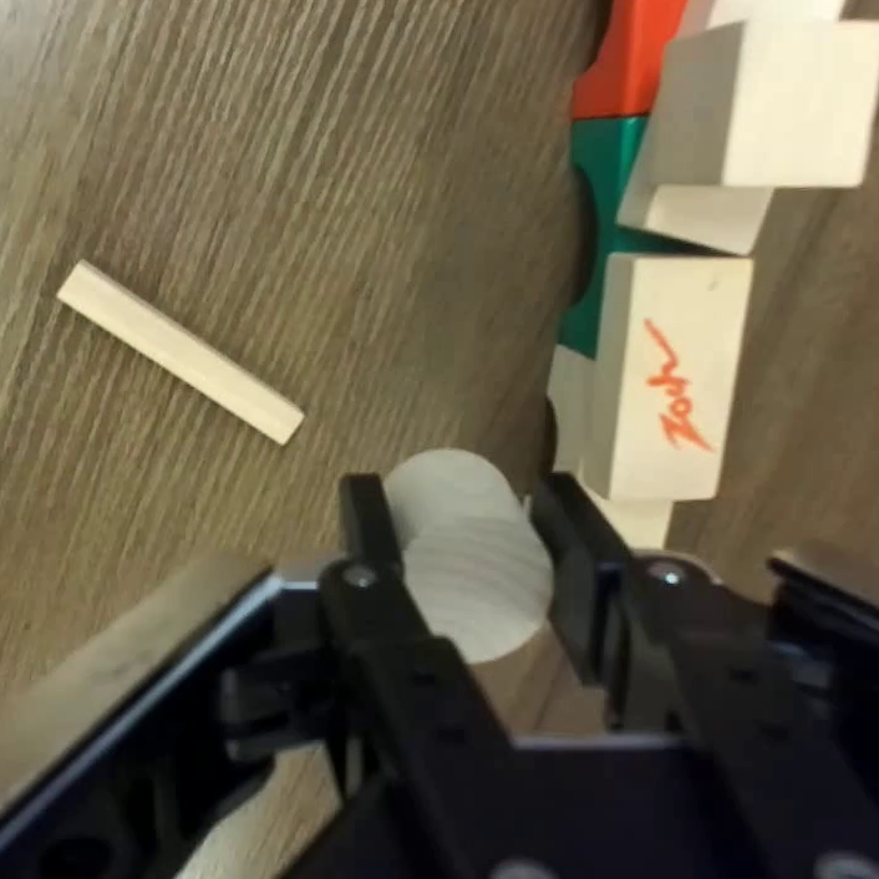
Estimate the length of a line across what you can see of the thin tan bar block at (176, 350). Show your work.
Physical span ≈ 7.1 cm
Opposite edges: (66, 276), (296, 430)
Span in the image = √((296 - 66)² + (430 - 276)²) = 277 px
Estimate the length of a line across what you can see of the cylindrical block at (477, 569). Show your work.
Physical span ≈ 4.3 cm
Opposite edges: (417, 453), (518, 649)
Span in the image = √((518 - 417)² + (649 - 453)²) = 220 px
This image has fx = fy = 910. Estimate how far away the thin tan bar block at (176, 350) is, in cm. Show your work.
Distance = focal length · physical span / span in the image = 910 · 7.1 / 277 = 23.3 cm
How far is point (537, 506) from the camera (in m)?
0.17
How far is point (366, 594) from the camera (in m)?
0.12
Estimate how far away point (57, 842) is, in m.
0.09
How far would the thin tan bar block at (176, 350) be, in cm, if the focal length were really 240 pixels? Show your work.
Distance = focal length · physical span / span in the image = 240 · 7.1 / 277 = 6.2 cm
